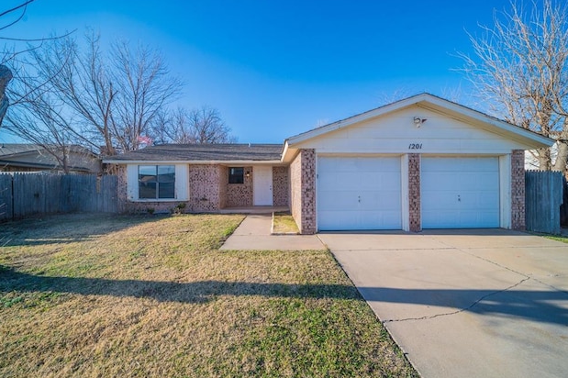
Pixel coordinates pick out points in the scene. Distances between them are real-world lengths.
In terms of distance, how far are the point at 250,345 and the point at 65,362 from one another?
1.70 metres

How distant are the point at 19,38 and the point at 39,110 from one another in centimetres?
1605

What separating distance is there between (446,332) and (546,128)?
14.1m

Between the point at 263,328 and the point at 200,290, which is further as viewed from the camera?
the point at 200,290

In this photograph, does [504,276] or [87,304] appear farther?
[504,276]

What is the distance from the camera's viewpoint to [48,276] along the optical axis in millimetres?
4134

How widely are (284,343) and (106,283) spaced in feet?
10.6

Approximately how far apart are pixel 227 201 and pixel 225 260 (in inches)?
381

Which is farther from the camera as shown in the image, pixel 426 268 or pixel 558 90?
pixel 558 90

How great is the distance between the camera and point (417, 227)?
23.9ft

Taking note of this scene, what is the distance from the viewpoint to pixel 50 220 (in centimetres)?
976

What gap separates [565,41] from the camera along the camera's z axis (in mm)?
9898

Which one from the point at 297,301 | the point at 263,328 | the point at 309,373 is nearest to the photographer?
the point at 309,373

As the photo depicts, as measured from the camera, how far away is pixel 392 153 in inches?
287

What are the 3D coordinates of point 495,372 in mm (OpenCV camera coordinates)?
(1841, 1587, 2035)

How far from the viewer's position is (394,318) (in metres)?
2.80

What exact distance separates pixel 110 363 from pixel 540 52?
56.9ft

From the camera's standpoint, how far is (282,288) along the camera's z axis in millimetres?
3561

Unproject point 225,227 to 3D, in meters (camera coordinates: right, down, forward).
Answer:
(-2.05, 1.32, 8.17)

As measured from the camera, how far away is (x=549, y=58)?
10263mm

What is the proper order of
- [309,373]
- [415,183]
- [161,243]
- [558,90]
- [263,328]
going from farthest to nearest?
[558,90]
[415,183]
[161,243]
[263,328]
[309,373]

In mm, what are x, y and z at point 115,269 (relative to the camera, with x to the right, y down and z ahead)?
(-3183, 1510, 4424)

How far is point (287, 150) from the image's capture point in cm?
829
